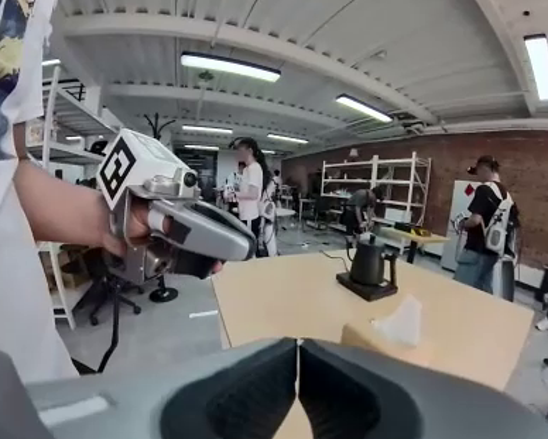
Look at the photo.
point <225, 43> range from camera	200.8 cm
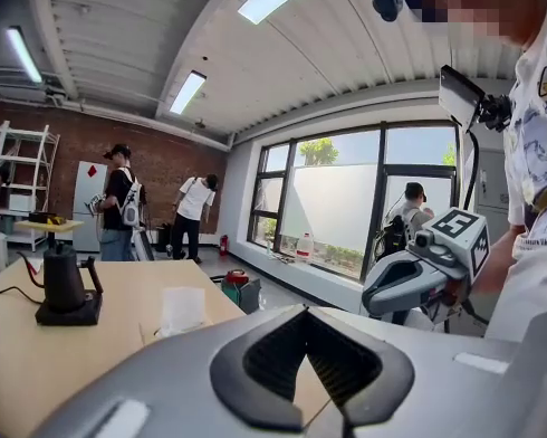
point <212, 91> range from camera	232.6 cm
